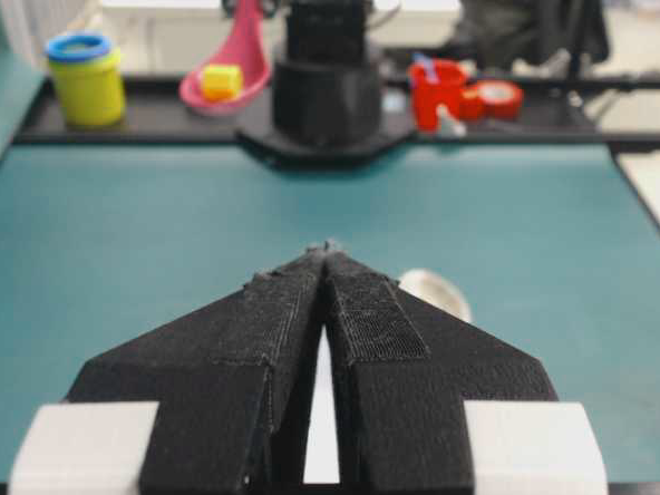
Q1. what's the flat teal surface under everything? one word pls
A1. Table

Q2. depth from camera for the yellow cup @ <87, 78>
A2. approx. 70.4 centimeters

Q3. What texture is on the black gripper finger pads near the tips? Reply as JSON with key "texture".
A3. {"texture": "ridged"}

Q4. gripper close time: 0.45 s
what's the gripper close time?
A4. 0.45 s

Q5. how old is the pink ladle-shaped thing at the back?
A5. The photo can't tell us how old it is.

